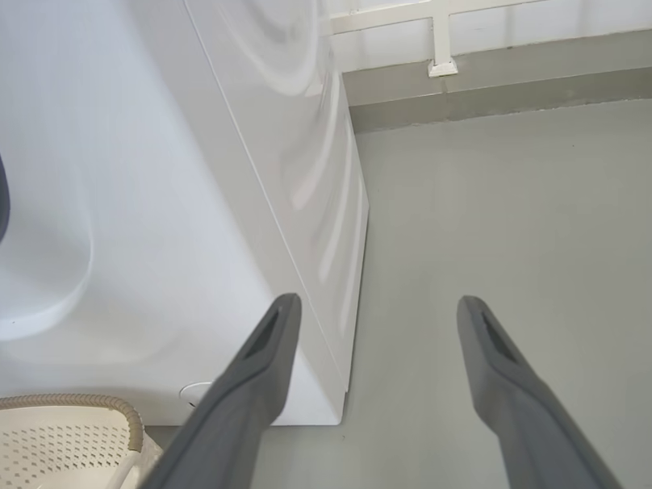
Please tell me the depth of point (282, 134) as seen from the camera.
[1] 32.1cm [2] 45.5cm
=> [1]
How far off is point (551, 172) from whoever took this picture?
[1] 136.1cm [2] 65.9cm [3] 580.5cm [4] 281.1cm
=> [2]
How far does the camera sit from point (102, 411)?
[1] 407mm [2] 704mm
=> [1]
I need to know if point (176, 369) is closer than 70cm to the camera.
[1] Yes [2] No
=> [1]
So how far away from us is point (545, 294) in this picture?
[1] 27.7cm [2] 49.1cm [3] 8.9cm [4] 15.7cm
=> [2]
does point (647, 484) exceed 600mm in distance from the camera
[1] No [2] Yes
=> [1]
